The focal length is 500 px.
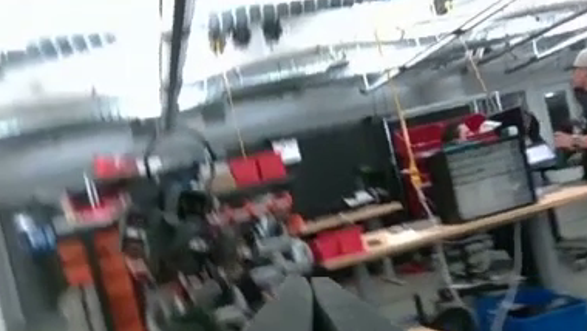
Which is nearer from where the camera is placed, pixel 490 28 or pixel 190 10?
pixel 190 10

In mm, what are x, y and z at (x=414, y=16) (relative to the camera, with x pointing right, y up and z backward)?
(1158, 1429, -5082)

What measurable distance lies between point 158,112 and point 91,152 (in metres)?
0.668

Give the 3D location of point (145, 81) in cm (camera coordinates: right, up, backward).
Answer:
(-130.0, 73.2, -437.1)

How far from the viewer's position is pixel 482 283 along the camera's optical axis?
3214 millimetres

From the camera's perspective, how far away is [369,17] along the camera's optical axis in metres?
5.022

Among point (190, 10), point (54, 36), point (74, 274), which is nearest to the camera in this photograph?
point (74, 274)

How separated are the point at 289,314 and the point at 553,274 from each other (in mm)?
3449

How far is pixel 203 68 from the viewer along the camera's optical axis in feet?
15.007

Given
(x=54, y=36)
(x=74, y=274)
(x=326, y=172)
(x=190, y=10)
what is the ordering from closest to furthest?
1. (x=74, y=274)
2. (x=190, y=10)
3. (x=54, y=36)
4. (x=326, y=172)

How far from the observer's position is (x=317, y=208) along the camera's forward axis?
4754 millimetres

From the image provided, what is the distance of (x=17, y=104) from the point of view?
4.045 meters

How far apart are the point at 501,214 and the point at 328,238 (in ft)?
3.073

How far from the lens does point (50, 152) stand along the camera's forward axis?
4.076m

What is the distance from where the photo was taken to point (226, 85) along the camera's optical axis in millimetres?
4615

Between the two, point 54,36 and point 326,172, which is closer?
point 54,36

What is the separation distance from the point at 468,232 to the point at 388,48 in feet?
9.497

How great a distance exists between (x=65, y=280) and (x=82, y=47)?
2.222m

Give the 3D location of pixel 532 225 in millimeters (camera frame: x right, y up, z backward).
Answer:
(1407, -359, -3039)

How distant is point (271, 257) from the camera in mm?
2329

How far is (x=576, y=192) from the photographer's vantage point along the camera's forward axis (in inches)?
110.53

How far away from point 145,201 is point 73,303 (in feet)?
7.539

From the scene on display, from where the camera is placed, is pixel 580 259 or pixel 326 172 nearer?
pixel 580 259
